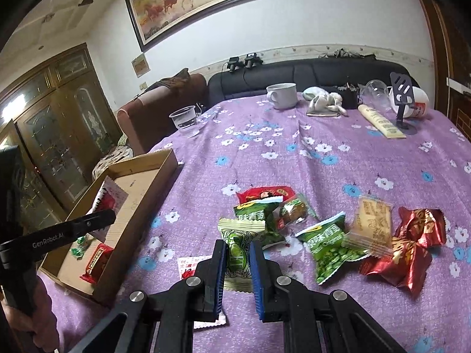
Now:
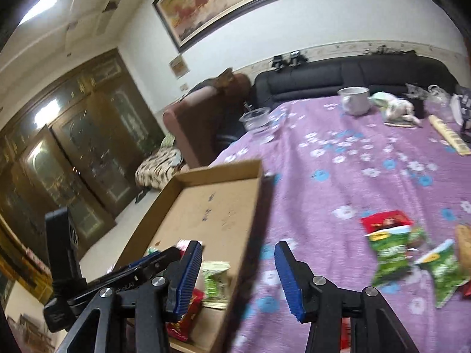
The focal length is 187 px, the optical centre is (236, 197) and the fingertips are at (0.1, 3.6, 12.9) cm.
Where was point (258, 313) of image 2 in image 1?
[137, 269]
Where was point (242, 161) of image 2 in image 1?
[158, 152]
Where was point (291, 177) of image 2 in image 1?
[192, 163]
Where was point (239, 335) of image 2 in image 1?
[122, 286]
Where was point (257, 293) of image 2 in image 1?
[141, 254]
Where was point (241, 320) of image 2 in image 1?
[126, 274]
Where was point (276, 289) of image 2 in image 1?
[155, 251]
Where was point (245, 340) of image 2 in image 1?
[124, 291]
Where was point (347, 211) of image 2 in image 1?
[232, 188]
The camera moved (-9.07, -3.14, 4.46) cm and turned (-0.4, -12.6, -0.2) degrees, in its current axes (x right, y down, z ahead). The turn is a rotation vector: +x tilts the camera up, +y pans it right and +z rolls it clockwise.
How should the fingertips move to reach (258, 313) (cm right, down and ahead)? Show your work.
In image 1: (137, 269)
Lens distortion: too large to triangulate
Depth ~ 15.4 cm
Right of the camera ~ 2.1 cm
Down from the camera ~ 11.2 cm
From the fingertips = (right, down, depth) - fingertips = (2.1, 11.2, 15.4) - (0.1, 3.6, 12.9) = (2.0, 7.6, 2.5) cm
Would the fingertips close on that exact spot? no
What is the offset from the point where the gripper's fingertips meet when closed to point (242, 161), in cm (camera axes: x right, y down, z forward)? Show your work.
In image 1: (158, 152)
Lens distortion: too large to triangulate
Depth ~ 33.1 cm
Right of the camera = (x - centre x) * depth / focal length = (242 - 236) * 33.1 / 187 = 1.1 cm
Down from the camera = (y - centre y) * depth / focal length = (161 - 197) * 33.1 / 187 = -6.4 cm
From the fingertips = (right, down, depth) - fingertips = (1.1, -6.4, 33.1) - (0.1, 3.6, 12.9) = (1.0, -10.0, 20.2) cm
Would the fingertips close on that exact spot? no
